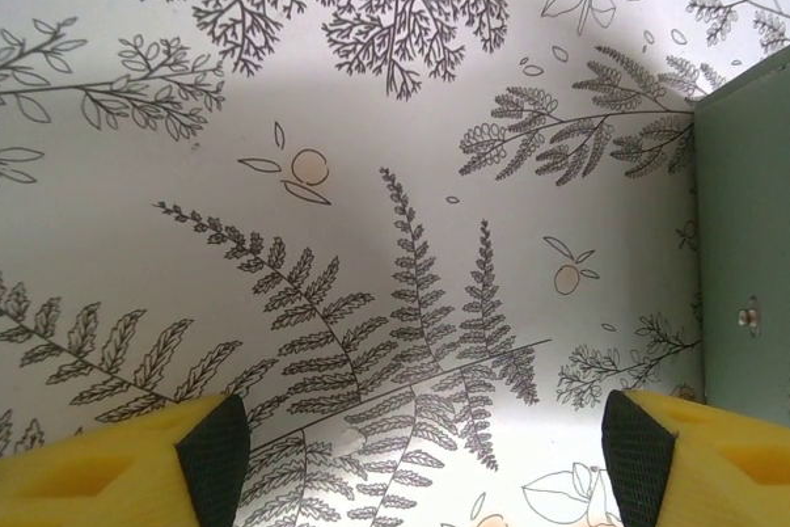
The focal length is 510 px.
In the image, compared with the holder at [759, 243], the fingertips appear lower.
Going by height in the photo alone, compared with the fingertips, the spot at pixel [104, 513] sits lower.
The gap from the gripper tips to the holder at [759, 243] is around 85 mm.
